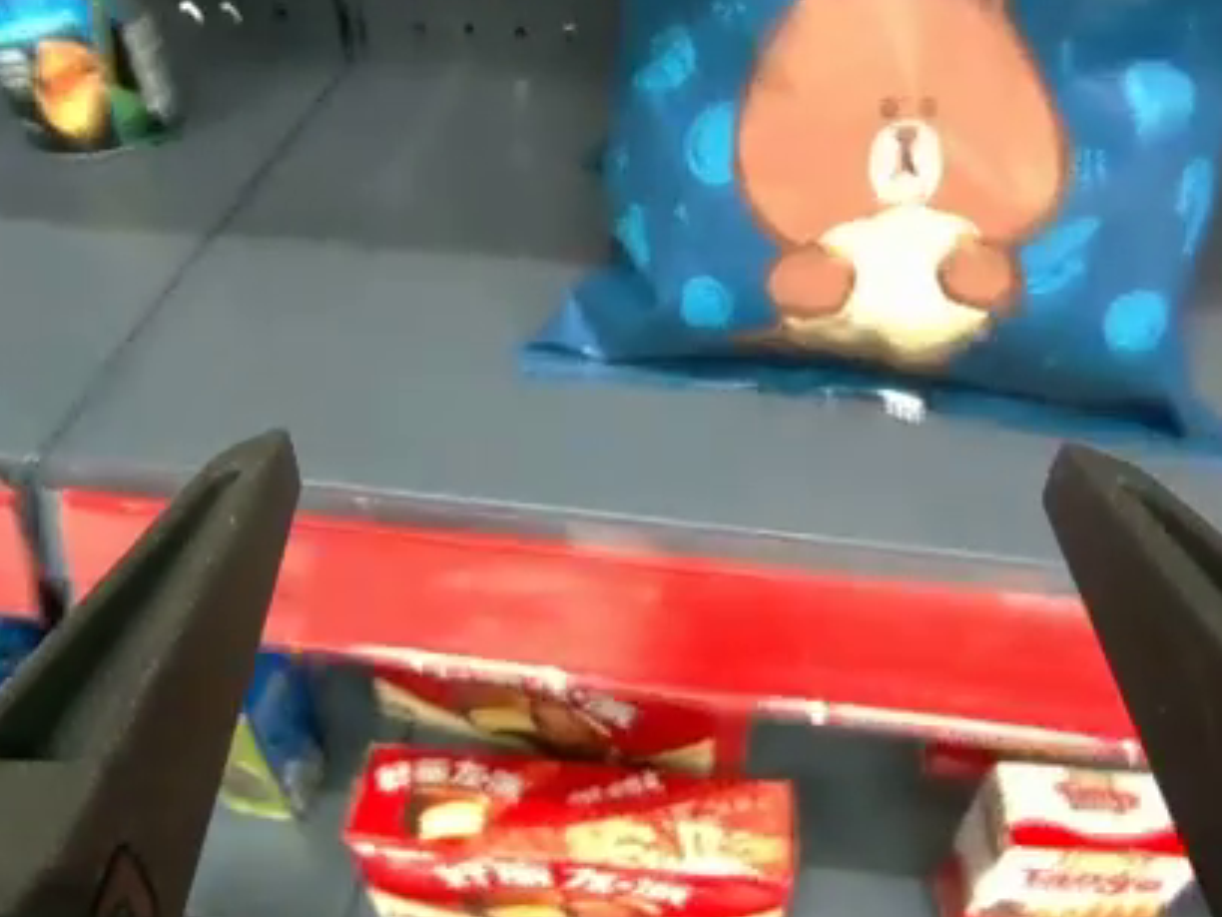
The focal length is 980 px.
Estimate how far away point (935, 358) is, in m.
0.26
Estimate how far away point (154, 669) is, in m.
0.08
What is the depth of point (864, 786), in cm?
62.6
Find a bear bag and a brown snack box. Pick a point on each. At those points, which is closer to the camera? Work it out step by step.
Bear bag: pixel (923, 133), depth ≈ 23.4 cm
Brown snack box: pixel (510, 843), depth ≈ 51.4 cm
Depths: 23.4 < 51.4
Answer: bear bag
